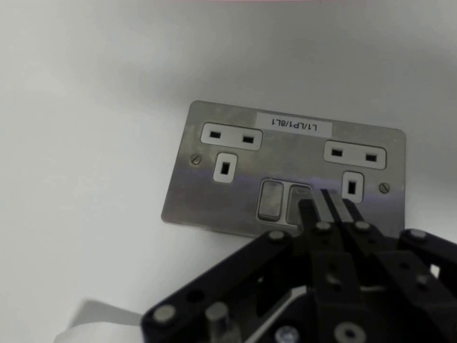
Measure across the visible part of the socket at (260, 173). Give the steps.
Real span ≈ 14.5 cm
Edges: (175, 162), (404, 194)
Apparent span = √((404 − 175)² + (194 − 162)²) = 231 px
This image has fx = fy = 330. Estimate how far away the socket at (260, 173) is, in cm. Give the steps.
Distance = focal length × real span / apparent span = 330 × 14.5 / 231 = 20.7 cm
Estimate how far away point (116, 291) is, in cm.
18.4
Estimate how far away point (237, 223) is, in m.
0.196
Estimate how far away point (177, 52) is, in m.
0.240
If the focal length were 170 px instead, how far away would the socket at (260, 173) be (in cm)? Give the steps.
Distance = focal length × real span / apparent span = 170 × 14.5 / 231 = 10.7 cm
